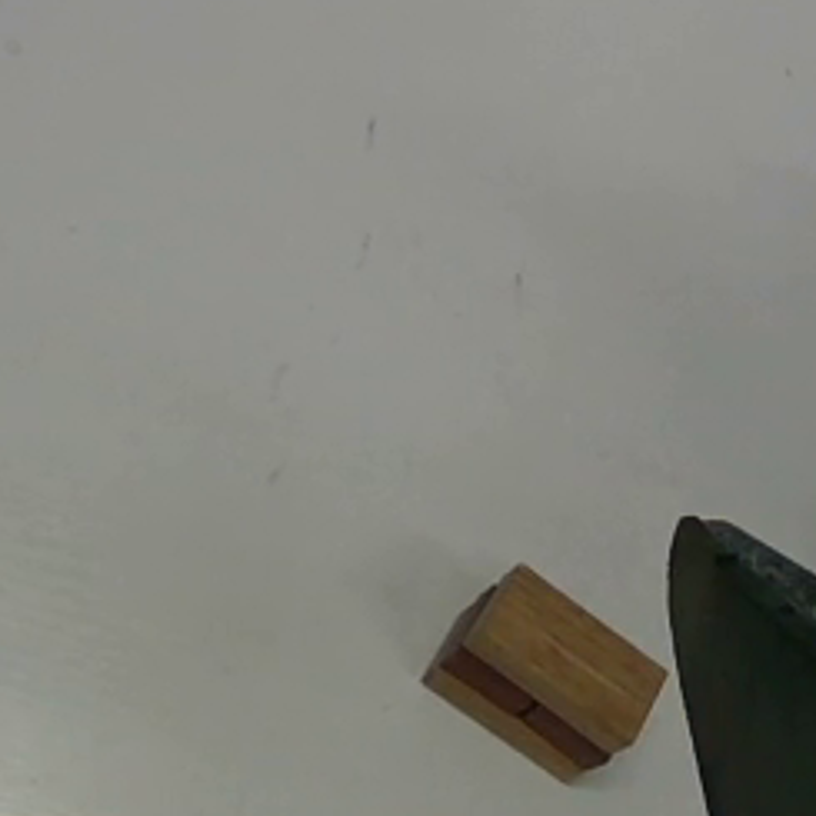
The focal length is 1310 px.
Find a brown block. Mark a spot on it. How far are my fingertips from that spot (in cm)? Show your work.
Where the fingertips would meet: at (306, 538), depth ≈ 14.9 cm
Brown block: at (554, 681), depth ≈ 40.1 cm
Forward = object depth - fingertip depth = 40.1 - 14.9 = 25.2 cm
Right of the fingertips ≈ 6.6 cm
Down from the fingertips ≈ 7.2 cm
Distance = sqrt(forward^2 + right^2 + down^2) = sqrt(25.2^2 + 6.6^2 + 7.2^2) = 27.0 cm
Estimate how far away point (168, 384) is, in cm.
45.3
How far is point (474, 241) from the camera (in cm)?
51.9
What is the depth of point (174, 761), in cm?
40.0
